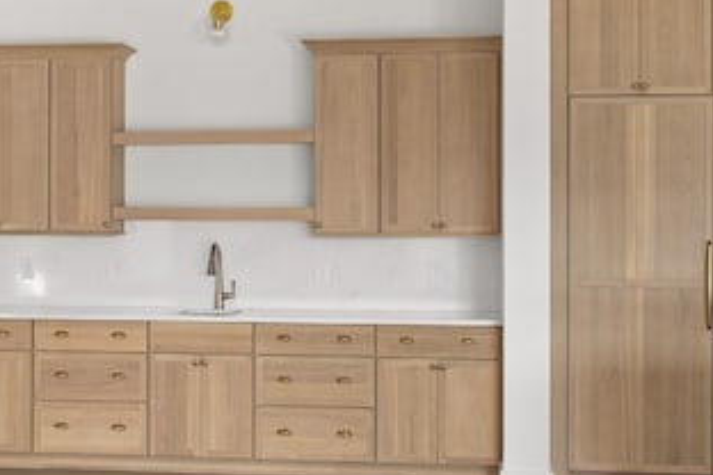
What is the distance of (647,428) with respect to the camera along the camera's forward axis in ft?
20.2

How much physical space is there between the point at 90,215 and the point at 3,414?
1.14 m

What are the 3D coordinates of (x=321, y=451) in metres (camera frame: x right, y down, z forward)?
(-0.18, 1.07, 6.35)

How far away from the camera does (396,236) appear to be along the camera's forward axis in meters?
6.64

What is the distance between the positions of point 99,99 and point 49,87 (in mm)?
291

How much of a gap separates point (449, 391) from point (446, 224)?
2.82 feet

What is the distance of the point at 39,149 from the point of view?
22.0 feet

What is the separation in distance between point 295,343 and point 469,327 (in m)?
0.87

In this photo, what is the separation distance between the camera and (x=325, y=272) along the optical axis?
691cm

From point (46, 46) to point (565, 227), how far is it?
2.91 m

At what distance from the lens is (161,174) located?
6.99 metres

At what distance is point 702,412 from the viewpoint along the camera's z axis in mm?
6133

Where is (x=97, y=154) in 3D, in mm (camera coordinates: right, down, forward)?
(-1394, -448, 6687)

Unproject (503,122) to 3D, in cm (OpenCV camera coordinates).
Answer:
(71, -56, 612)

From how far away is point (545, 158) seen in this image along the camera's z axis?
6.12 meters

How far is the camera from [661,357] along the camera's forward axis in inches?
242

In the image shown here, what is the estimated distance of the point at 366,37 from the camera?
682 cm

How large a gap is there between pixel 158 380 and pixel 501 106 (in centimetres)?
223
